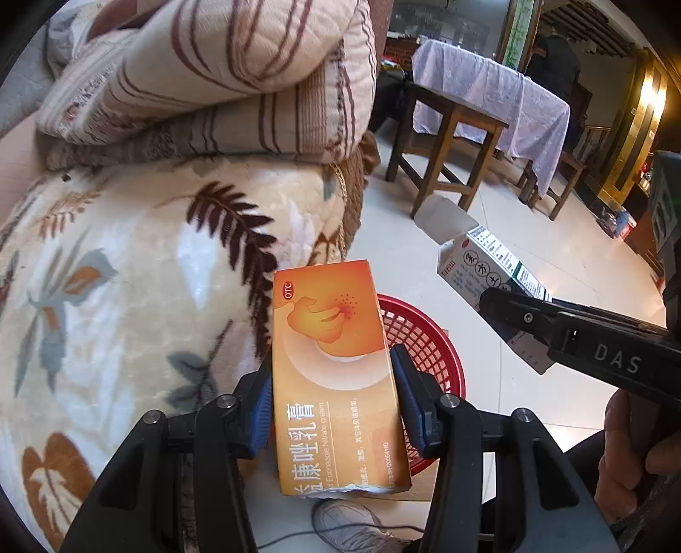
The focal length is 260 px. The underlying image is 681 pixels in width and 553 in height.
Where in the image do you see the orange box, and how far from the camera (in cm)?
[336,374], 9.1 cm

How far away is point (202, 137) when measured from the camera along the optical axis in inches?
9.82

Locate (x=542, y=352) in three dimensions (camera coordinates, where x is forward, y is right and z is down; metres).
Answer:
(0.123, 0.127, 0.043)

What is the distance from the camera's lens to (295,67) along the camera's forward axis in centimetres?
14.9

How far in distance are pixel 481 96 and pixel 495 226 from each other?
29.77 inches

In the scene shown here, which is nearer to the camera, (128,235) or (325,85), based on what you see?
(128,235)

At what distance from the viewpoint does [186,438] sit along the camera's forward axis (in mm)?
61

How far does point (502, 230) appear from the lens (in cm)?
103.7

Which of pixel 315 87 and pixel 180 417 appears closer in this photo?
pixel 180 417

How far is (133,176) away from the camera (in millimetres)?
237

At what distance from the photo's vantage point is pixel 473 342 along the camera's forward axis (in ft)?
2.118

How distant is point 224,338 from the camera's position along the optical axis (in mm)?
169

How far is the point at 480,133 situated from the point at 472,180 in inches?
27.87

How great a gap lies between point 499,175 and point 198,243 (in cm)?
199.2

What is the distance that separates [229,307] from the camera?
0.175 meters

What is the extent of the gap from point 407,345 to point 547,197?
2058 mm

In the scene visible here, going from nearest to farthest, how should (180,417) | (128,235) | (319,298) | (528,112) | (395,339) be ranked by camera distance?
(180,417) → (319,298) → (128,235) → (395,339) → (528,112)

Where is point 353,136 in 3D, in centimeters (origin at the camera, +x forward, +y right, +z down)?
(26.9, 1.7, -16.9)
